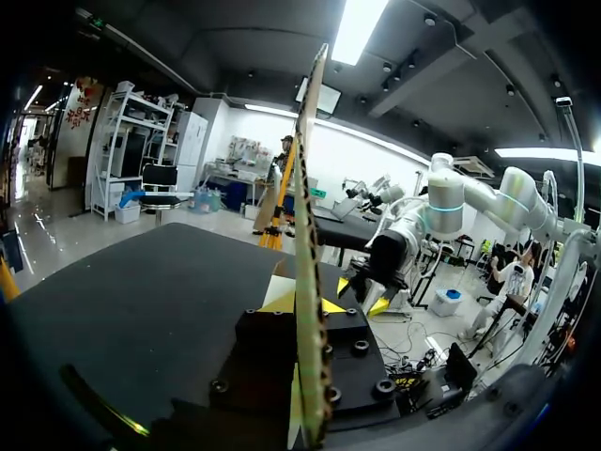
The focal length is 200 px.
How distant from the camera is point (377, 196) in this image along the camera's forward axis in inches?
56.25

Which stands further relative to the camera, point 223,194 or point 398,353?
point 223,194

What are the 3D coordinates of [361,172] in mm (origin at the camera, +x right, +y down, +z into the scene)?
(1453, -1181, 4646)

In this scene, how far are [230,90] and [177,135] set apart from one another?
195.2cm

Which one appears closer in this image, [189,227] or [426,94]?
[189,227]

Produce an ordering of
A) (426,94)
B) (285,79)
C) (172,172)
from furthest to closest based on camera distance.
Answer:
(285,79) > (426,94) > (172,172)

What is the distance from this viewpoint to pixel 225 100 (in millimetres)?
4091

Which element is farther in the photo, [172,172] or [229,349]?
[172,172]

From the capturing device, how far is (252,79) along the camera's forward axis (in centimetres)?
390.6

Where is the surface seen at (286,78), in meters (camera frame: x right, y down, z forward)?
(-0.359, -3.360, 3.824)

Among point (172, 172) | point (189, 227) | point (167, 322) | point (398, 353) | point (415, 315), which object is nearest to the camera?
point (167, 322)

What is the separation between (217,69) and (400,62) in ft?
13.179

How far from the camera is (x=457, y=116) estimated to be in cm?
280.5

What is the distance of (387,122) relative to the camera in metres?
4.209

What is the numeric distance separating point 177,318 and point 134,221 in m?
2.845

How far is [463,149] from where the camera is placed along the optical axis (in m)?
3.799

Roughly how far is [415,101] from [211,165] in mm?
4783

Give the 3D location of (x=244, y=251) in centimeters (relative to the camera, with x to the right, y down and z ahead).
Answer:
(-18.4, 10.0, 61.4)

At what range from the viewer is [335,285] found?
1.801 ft

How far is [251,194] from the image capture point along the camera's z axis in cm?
445.5

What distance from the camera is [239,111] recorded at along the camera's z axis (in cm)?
447.8

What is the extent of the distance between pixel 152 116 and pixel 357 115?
4.375 metres

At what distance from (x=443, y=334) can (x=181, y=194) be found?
287.4 cm
